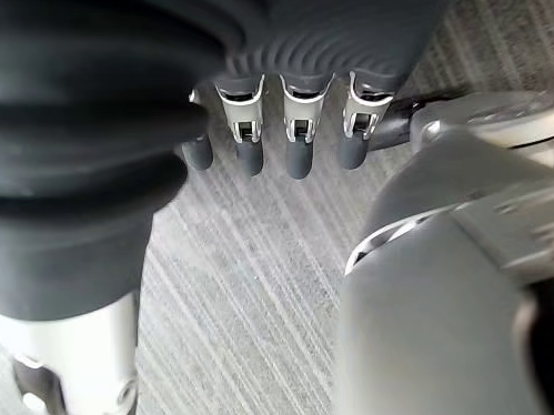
Tell me the distance from the viewpoint to the surface at x=469, y=263.
1: 238 mm
2: 358 mm
3: 539 mm
4: 158 mm
4
Is the distance from the camera to the surface at x=503, y=276 greater than the distance to the surface at x=315, y=301?
1: Yes
2: No
2
What's the 3D distance the surface at x=280, y=155 to the surface at x=185, y=229?
1: 139 mm
2: 212 mm
2
